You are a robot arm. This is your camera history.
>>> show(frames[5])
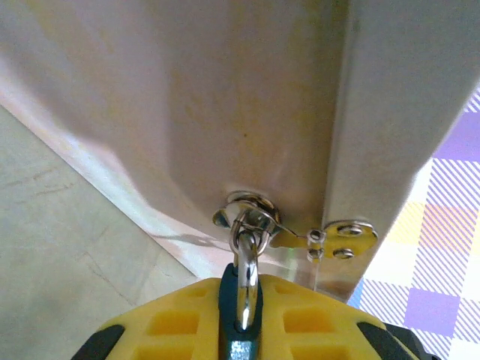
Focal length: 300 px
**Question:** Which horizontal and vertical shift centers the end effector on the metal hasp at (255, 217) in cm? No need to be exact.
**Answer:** right by 0, up by 3

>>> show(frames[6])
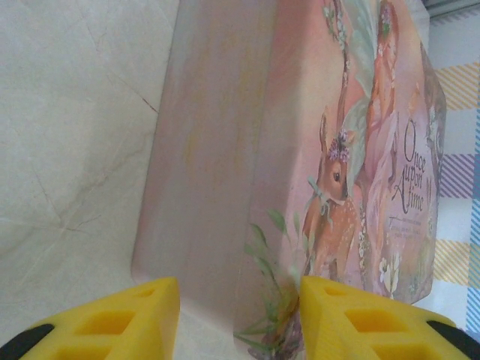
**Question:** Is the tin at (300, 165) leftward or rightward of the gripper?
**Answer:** right

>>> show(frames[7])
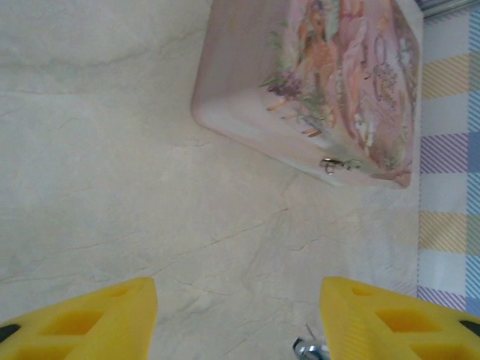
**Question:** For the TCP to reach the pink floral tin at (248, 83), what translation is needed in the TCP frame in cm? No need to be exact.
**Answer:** right by 1, up by 5, forward by 12

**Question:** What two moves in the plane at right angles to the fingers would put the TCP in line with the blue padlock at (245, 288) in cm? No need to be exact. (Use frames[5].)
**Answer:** right by 0, up by 2

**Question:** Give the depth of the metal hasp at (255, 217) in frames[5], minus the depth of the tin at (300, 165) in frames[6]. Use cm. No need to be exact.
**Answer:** -2

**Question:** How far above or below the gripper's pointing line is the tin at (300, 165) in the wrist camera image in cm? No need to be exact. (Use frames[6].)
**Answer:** up by 4

